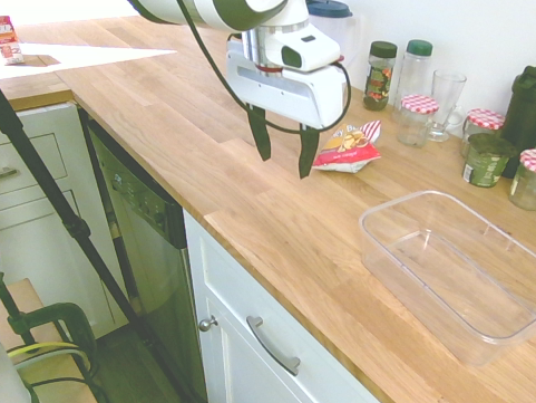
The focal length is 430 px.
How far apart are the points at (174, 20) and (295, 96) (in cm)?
16.9
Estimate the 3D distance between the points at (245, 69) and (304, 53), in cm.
13.6
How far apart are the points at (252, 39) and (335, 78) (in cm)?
11.5
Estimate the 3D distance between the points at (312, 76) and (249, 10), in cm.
11.7
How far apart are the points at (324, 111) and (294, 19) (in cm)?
11.4
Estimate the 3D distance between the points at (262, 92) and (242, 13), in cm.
17.9
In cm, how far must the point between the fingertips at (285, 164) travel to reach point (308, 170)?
5.1
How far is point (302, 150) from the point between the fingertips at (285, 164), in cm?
6.8
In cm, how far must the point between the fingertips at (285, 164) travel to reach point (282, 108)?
10.9
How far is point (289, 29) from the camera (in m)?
0.53
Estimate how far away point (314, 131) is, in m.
0.61
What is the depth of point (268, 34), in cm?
52.7
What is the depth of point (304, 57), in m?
0.52
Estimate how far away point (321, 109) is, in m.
0.55
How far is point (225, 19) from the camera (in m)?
0.44
